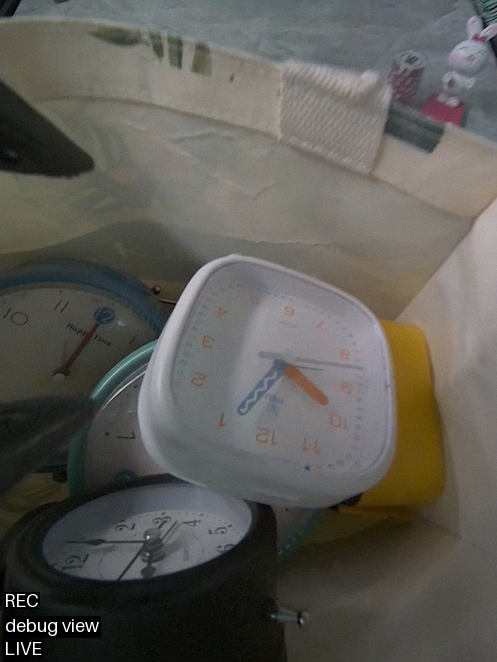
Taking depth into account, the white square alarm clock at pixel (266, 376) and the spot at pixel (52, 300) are 118 mm apart.
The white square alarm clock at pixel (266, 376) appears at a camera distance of 149 mm.
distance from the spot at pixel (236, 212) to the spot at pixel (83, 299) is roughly 91 mm
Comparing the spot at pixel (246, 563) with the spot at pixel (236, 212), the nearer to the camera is the spot at pixel (246, 563).
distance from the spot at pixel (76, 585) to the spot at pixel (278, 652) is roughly 59 mm
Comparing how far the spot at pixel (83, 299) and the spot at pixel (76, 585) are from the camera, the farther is the spot at pixel (83, 299).
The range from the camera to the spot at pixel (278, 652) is 122 mm.
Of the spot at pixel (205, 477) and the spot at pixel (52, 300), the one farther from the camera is the spot at pixel (52, 300).
